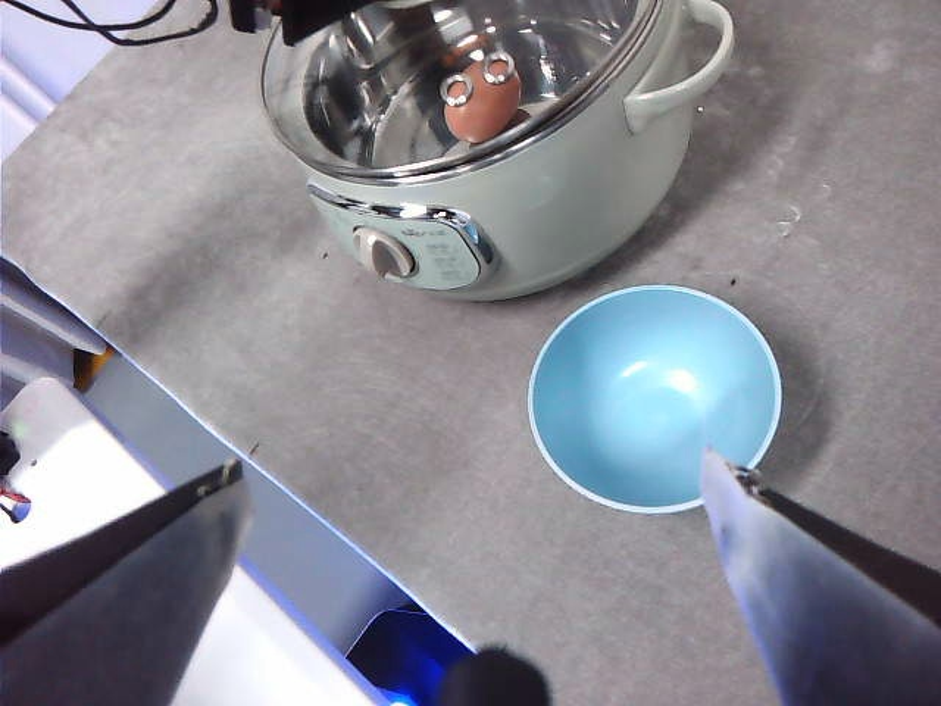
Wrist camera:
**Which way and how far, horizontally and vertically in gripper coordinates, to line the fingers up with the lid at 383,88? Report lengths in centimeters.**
In the tool frame, pointing the fingers straight at the lid at 383,88 calls for a shift of 6.8 cm to the left and 7.5 cm up.

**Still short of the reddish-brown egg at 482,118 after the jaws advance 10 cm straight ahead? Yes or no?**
Yes.

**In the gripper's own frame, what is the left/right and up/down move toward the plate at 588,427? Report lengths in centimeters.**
The in-plane displacement from the gripper axis to the plate at 588,427 amounts to 6.0 cm to the right and 10.0 cm down.

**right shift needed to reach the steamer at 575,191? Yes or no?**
Yes.

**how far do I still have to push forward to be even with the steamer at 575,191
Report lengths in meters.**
0.239 m forward.

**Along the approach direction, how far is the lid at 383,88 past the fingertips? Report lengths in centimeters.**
Still 38.3 cm.

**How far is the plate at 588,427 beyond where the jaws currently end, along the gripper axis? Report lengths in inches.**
8.4 in or so.

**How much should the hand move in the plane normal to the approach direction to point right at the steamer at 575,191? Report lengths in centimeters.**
The gripper should go 5.0 cm to the right and 2.5 cm up.

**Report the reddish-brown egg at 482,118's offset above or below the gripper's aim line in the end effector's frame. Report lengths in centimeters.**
You'd move 5.8 cm up.

